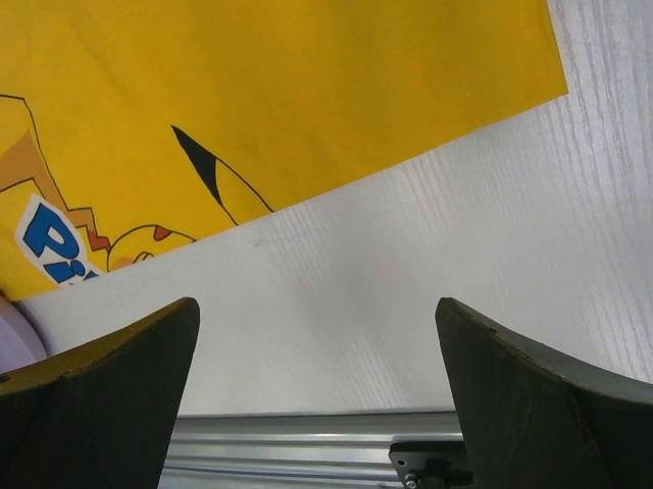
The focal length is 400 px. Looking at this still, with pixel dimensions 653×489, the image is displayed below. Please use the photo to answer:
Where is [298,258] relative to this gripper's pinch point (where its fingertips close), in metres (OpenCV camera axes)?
(-0.016, -0.013, 0.138)

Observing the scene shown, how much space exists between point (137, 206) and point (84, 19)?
12.7 cm

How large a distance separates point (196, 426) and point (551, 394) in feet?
1.505

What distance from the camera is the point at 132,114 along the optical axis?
268mm

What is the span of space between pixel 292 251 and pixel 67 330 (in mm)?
315

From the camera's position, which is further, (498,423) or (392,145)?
(392,145)

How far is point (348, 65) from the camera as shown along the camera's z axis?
0.211 metres

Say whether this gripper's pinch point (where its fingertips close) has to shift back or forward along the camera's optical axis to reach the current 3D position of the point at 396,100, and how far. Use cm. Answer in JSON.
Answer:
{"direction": "forward", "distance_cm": 6.4}

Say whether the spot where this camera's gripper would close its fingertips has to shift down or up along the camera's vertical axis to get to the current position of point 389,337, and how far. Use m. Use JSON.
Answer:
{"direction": "down", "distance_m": 0.047}

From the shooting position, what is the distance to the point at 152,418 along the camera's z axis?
0.108 meters

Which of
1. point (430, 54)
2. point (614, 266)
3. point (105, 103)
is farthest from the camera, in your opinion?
point (105, 103)

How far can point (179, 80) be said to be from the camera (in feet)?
0.805

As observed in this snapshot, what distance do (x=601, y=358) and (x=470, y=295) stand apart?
0.298 feet

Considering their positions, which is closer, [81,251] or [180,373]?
[180,373]

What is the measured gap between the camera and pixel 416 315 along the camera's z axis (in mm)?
281

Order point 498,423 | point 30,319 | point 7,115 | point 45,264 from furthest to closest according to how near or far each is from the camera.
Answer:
point 30,319, point 45,264, point 7,115, point 498,423

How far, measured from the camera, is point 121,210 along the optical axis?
1.040ft

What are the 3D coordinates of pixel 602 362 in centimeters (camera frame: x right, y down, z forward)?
(17.7, 7.3, 25.3)

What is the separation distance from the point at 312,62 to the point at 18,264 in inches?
14.80

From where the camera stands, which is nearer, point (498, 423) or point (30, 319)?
point (498, 423)

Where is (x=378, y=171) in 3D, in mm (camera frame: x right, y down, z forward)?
(30, -45, 236)

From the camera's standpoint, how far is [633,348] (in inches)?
9.54

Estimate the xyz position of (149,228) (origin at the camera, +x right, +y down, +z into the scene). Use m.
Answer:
(-0.141, -0.015, 0.318)

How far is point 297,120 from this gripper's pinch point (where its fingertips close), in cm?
12.9

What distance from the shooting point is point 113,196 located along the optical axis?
0.312 meters

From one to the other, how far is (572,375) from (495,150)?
6.23 inches

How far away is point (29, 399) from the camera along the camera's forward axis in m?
0.062
